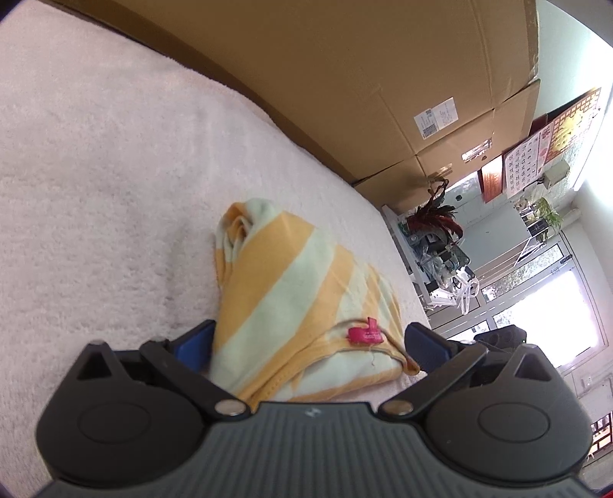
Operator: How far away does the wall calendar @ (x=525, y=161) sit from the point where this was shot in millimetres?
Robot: 785
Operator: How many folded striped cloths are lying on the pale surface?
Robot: Just one.
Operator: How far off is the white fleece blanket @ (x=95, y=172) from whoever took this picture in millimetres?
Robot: 125
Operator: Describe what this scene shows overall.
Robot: A folded striped cloth lies on a pale, fuzzy surface, with the black jaws of a gripper on either side of it. A large cardboard box stands behind it. In the background are a cluttered shelf, some papers on the wall and a bright glass door or window.
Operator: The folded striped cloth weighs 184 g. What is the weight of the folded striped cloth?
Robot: The folded striped cloth weighs 184 g.
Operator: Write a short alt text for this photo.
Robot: A gripper reaches for a folded striped cloth on a pale, fuzzy surface.
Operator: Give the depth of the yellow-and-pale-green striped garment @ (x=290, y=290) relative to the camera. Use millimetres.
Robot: 143
